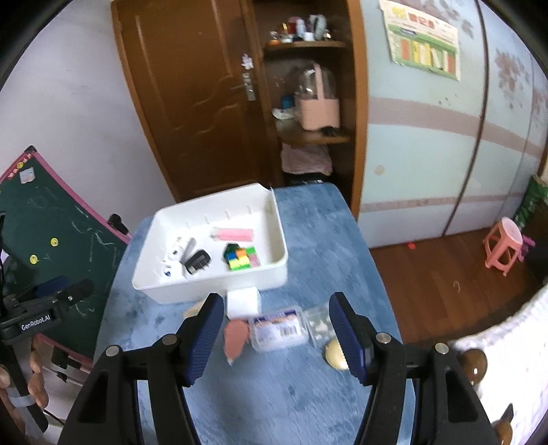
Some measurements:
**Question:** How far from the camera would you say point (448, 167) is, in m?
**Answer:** The depth is 0.768 meters.

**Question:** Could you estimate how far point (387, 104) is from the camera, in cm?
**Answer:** Maybe 58.9 centimeters.

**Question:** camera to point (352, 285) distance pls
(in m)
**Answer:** Its depth is about 0.365 meters.

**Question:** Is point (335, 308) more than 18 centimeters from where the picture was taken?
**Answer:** No

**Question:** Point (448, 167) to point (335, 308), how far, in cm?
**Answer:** That's roughly 115.3 centimeters.

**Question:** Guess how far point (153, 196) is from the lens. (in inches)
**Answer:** Point (153, 196) sits about 49.9 inches away.

